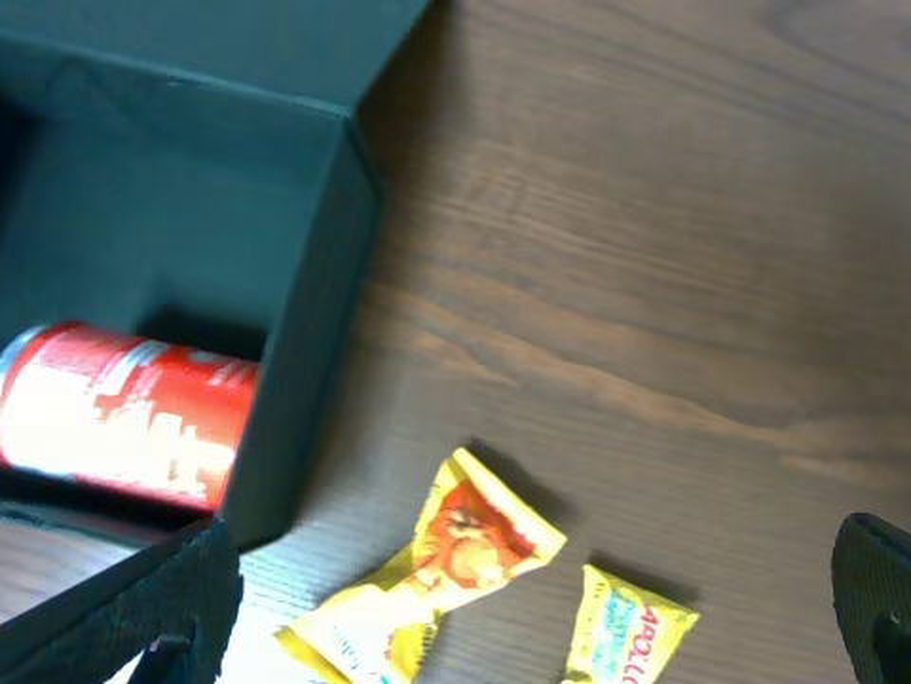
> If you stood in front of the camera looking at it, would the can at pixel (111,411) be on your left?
No
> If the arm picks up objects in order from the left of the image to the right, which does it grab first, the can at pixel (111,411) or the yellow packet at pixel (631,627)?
The can
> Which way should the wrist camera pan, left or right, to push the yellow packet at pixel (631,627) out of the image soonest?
Left
